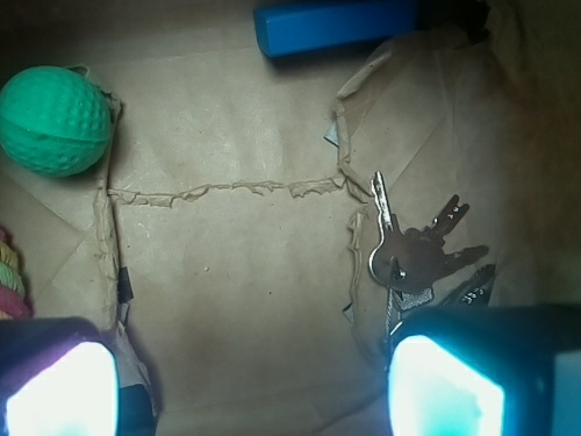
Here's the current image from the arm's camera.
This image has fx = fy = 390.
### How far does the spot at pixel x=193, y=273 lie from the point of view of this shot? Report lengths in meters.
0.163 m

### How far off is the spot at pixel x=279, y=151 from whoever took this picture? Report lengths in meters.
0.172 m

### If you measured straight from the spot at pixel x=186, y=216 to the spot at pixel x=193, y=273 with a ruler, what would you get? Report lengths in meters.
0.025 m

### At what distance from the camera does the spot at pixel x=128, y=148 appear? Report lengths in meters.
0.160 m

### Judging from the image, how far is the spot at pixel x=279, y=151 from the spot at pixel x=528, y=106? Report lengths in meters.
0.104 m

### How far off is the spot at pixel x=198, y=391 from whoever took this picture? Report lengths in meters.
0.161 m

### Depth estimate for the spot at pixel x=256, y=70, please. Report lengths in meters.
0.171 m

### please estimate depth for the spot at pixel x=528, y=106
Report lengths in meters.
0.161 m

